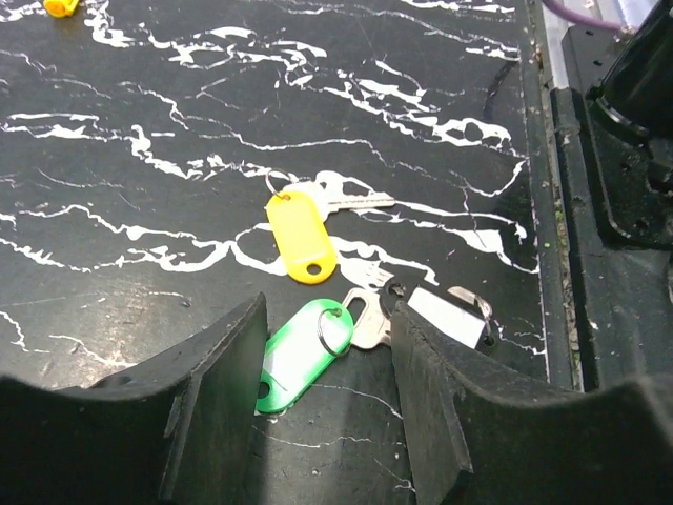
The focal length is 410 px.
I'm curious how wide the yellow tag near (300, 234) is.
Answer:
22 mm.
Calculate the distance from the silver key near (372, 325) to the green tag near (296, 355).
Answer:
32 mm.
Report the depth value at the silver key near (372, 325).
Answer:
159 mm.
